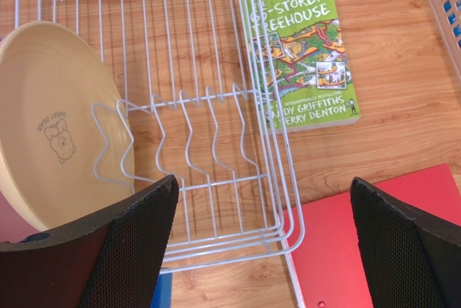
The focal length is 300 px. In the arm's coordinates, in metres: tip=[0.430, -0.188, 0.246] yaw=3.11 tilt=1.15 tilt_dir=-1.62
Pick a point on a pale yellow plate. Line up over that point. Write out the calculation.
Pale yellow plate: pixel (45, 79)
Spot straight below the gripper: (257, 211)
Gap right in the picture ≈ -0.191 m
Gap up in the picture ≈ 0.103 m
Picture right, in the arm's axes = (cos(yaw), sin(yaw)) = (cos(3.11), sin(3.11)) = (-1.000, 0.032)
Picture up, in the arm's axes = (-sin(yaw), cos(yaw)) = (-0.032, -1.000)
Move = gap right · picture right + gap up · picture up = -0.191 · (-1.000, 0.032) + 0.103 · (-0.032, -1.000) = (0.188, -0.109) m
New position = tip + move = (0.430, -0.188) + (0.188, -0.109) = (0.618, -0.297) m
Distance to move = √(0.188² + (-0.109)²) = 0.217 m
Lined up before the move (within 0.02 m)? 0.217 ≥ 0.02, so no
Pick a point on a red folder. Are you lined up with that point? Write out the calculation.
Red folder: pixel (328, 268)
Spot straight below the gripper: (257, 211)
Gap right in the picture ≈ 0.085 m
Gap up in the picture ≈ -0.065 m
Picture right, in the arm's axes = (cos(yaw), sin(yaw)) = (cos(3.11), sin(3.11)) = (-1.000, 0.032)
Picture up, in the arm's axes = (-sin(yaw), cos(yaw)) = (-0.032, -1.000)
Move = gap right · picture right + gap up · picture up = 0.085 · (-1.000, 0.032) + (-0.065) · (-0.032, -1.000) = (-0.083, 0.068) m
New position = tip + move = (0.430, -0.188) + (-0.083, 0.068) = (0.347, -0.120) m
Distance to move = √((-0.083)² + 0.068²) = 0.107 m
Lined up (within 0.02 m)? 0.107 ≥ 0.02, so no
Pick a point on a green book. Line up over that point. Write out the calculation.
Green book: pixel (308, 77)
Spot straight below the gripper: (257, 211)
Gap right in the picture ≈ 0.064 m
Gap up in the picture ≈ 0.172 m
Picture right, in the arm's axes = (cos(yaw), sin(yaw)) = (cos(3.11), sin(3.11)) = (-1.000, 0.032)
Picture up, in the arm's axes = (-sin(yaw), cos(yaw)) = (-0.032, -1.000)
Move = gap right · picture right + gap up · picture up = 0.064 · (-1.000, 0.032) + 0.172 · (-0.032, -1.000) = (-0.070, -0.170) m
New position = tip + move = (0.430, -0.188) + (-0.070, -0.170) = (0.360, -0.358) m
Distance to move = √((-0.070)² + (-0.170)²) = 0.184 m
Lined up before the move (within 0.02 m)? 0.184 ≥ 0.02, so no
